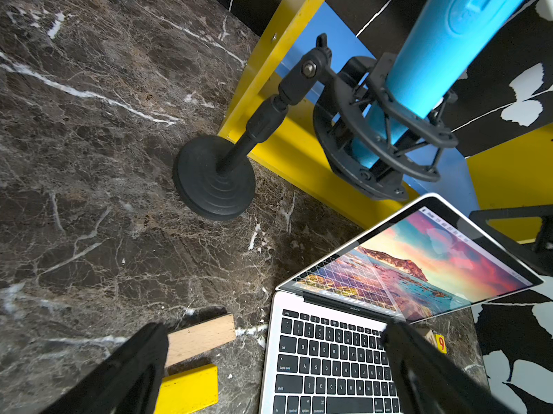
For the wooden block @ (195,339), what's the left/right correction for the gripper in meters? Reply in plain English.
0.078 m left.

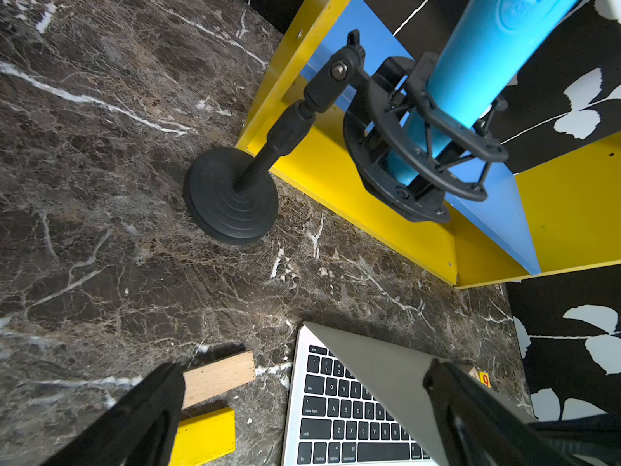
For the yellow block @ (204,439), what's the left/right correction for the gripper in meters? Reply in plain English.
0.080 m left.

